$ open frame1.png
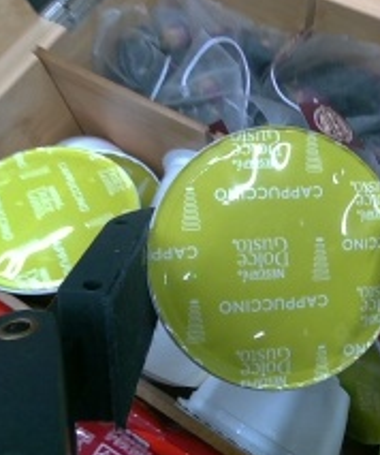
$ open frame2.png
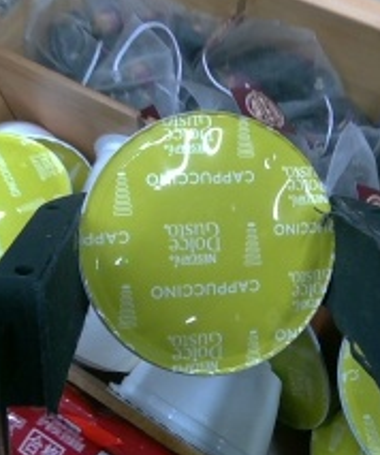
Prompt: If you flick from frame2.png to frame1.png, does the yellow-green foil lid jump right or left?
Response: Right.

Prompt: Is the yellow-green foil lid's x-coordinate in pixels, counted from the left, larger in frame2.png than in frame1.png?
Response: No.

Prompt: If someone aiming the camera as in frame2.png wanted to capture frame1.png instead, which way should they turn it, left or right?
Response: Left.

